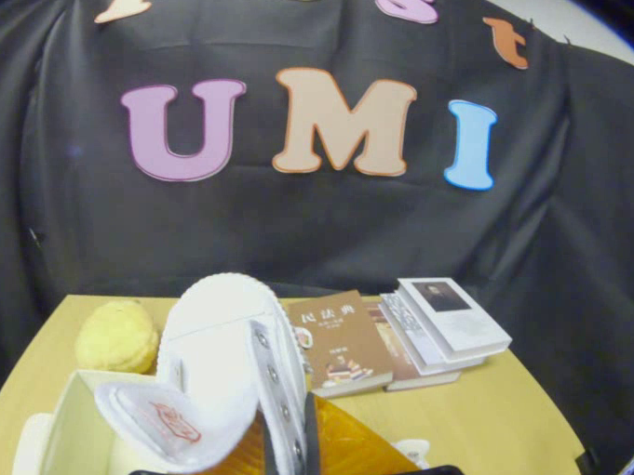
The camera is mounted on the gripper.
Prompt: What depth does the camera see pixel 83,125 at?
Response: approx. 55.7 cm

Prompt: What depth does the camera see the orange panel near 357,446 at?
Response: approx. 7.8 cm

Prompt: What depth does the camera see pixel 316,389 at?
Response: approx. 42.5 cm

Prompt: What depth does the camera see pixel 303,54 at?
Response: approx. 60.9 cm

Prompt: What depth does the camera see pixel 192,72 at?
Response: approx. 57.8 cm

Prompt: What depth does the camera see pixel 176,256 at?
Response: approx. 77.7 cm

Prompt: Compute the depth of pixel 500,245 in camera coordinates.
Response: approx. 92.2 cm

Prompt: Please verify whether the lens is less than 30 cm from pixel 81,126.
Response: no

